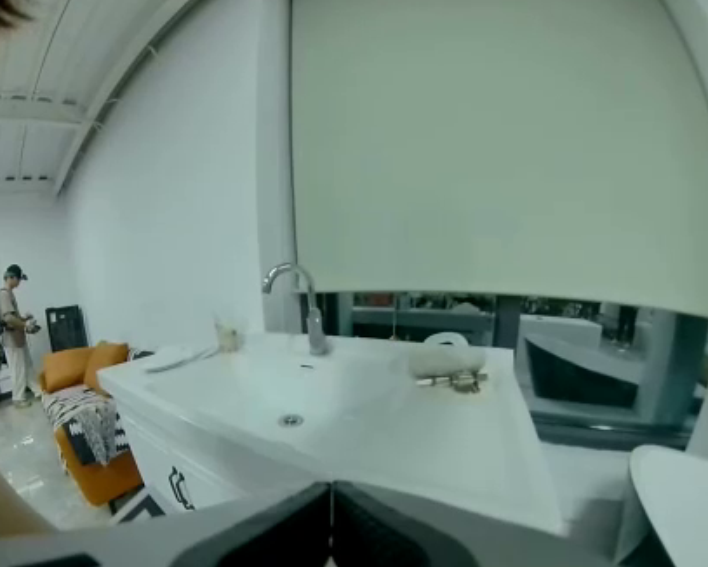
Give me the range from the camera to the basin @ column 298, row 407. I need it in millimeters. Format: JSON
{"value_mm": 596}
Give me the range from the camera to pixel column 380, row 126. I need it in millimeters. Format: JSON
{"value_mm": 895}
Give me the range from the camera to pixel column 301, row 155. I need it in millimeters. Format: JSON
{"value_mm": 1024}
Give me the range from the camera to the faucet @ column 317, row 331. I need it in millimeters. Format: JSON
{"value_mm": 669}
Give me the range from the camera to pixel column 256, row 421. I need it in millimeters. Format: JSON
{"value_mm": 564}
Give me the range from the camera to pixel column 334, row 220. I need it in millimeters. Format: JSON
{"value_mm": 974}
